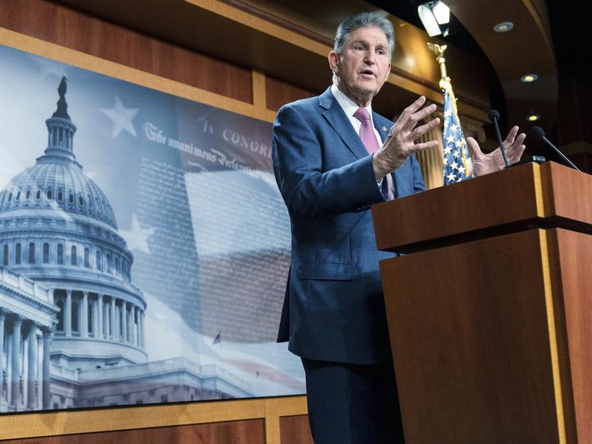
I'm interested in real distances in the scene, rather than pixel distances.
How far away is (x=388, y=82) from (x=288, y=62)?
2.36 feet

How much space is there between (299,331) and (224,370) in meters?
2.13

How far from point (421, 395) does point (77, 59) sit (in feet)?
8.65

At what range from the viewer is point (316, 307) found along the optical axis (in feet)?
4.45

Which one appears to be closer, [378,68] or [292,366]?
[378,68]

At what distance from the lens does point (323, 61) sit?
403 cm

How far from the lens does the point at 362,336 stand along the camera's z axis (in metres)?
1.32

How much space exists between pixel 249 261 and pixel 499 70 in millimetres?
2500

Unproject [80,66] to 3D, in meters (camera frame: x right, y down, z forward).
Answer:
(-1.02, -0.74, 3.20)

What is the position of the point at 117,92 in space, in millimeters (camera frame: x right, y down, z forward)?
(-877, -637, 3304)

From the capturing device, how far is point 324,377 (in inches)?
52.4

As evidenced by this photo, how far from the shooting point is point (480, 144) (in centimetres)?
586

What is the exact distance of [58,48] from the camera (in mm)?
3151

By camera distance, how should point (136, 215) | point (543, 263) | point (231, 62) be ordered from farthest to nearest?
point (231, 62)
point (136, 215)
point (543, 263)

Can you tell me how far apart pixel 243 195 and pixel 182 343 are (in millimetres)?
915

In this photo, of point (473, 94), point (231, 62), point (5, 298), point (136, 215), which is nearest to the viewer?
point (5, 298)

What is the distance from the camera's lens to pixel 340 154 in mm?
1469

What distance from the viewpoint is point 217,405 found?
331 centimetres

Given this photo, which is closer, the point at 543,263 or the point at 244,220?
the point at 543,263

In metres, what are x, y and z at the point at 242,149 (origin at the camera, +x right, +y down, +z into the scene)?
(-0.30, -0.41, 3.79)

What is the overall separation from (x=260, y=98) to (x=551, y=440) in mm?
3263

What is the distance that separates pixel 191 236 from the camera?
344cm

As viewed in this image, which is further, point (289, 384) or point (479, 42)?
point (479, 42)
